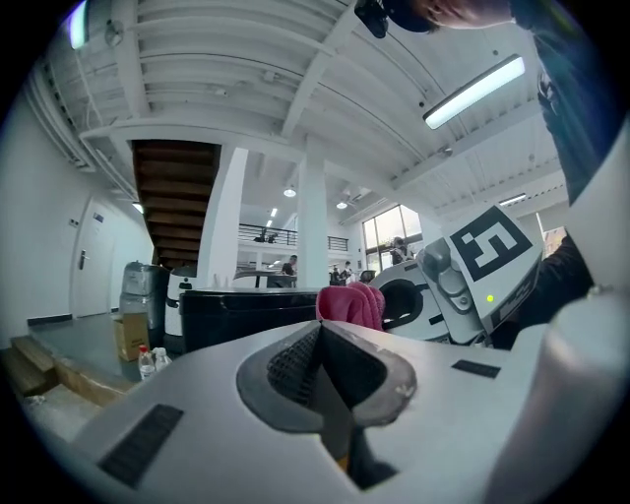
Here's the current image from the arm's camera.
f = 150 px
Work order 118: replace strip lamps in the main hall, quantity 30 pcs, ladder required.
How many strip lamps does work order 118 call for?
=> It calls for 30 pcs.
The spot at pixel (236,276): more than 0.7 m from the lens or not? Answer in JSON.
=> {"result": true}
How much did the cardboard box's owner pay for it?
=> The photo can't show what was paid for the box, so I can't tell.
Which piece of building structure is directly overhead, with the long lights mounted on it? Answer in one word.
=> Ceiling
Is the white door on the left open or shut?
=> It looks shut.
Range to the cloth at pixel (350,303)? In metres, please. Answer in JSON.
=> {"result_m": 0.14}
